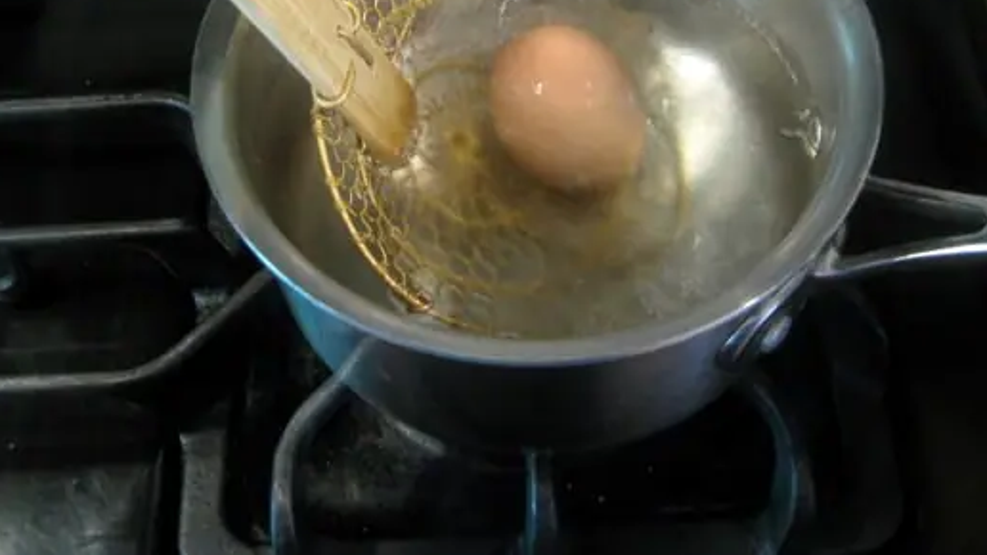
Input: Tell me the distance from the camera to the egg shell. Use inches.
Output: 22.5
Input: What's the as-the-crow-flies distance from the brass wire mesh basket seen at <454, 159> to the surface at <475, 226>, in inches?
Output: 0.9
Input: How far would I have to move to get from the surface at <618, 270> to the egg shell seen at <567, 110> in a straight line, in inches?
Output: 1.9
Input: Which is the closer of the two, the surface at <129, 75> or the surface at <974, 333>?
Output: surface at <974, 333>
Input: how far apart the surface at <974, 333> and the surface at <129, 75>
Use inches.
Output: 10.8
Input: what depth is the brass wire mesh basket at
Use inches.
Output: 23.6
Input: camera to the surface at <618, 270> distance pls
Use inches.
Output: 22.7
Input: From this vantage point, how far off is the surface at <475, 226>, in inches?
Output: 23.1
